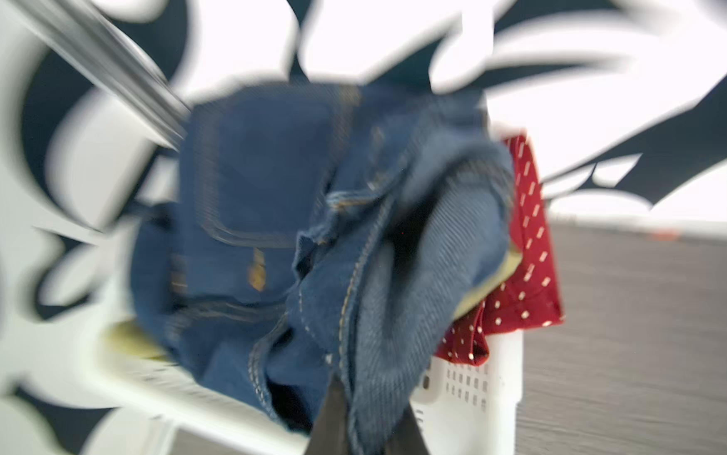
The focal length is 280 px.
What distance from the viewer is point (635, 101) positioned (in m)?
0.226

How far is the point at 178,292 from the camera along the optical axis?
0.258m

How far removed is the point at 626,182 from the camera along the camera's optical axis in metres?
0.302

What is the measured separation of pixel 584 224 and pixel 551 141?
10.6 cm

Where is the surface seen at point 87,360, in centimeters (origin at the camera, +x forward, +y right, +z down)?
(24.1, -23.9, 10.7)

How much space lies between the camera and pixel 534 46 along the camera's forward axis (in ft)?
0.670

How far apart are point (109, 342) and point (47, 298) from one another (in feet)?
0.216

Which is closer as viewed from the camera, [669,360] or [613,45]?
[613,45]

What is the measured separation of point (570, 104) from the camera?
9.43 inches

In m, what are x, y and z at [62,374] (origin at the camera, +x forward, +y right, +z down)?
(0.260, -0.280, 0.127)

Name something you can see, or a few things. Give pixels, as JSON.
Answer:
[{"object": "denim skirt", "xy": [265, 222]}]

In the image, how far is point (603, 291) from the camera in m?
0.289

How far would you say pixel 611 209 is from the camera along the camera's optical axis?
1.079 ft

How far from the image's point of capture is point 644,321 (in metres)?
0.273

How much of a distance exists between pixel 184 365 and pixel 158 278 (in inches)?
3.20

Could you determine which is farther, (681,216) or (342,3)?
(681,216)

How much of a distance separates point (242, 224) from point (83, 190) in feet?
0.514

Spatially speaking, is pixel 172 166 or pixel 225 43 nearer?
pixel 225 43
